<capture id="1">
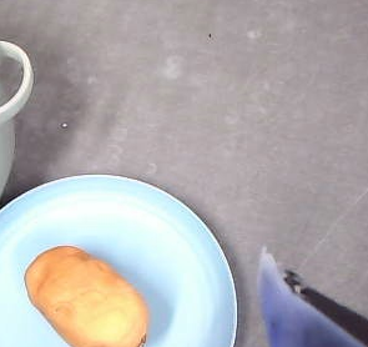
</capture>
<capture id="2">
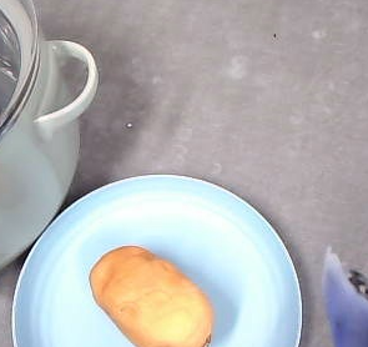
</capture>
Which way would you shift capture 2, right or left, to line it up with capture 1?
left
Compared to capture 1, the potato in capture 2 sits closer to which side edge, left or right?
right
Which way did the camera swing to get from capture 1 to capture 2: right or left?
left
